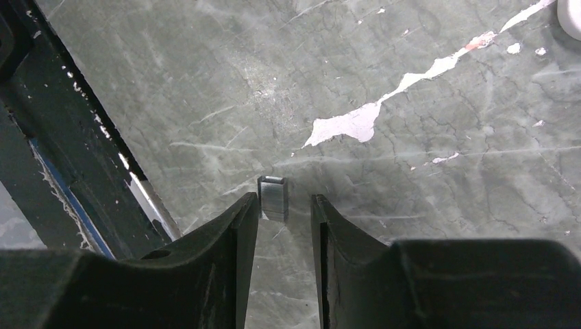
**Question:** Compare the depth of pixel (x=168, y=309) and pixel (x=401, y=117). Which is farther?
**Answer:** Pixel (x=401, y=117), by depth.

**Question:** Okay, pixel (x=26, y=155) versus pixel (x=316, y=22): which one's closer to the camera?
**Answer:** That would be pixel (x=316, y=22).

**Question:** Estimate the camera's range to pixel (x=380, y=127). I need it in cm.
**Answer:** I'd estimate 13.4 cm.

**Question:** What's the range from the camera to pixel (x=323, y=169) (cm)?
**Answer:** Its depth is about 14.8 cm.

**Question:** Let me know the depth of pixel (x=416, y=79). I need it in cm.
**Answer:** Around 12.5 cm.

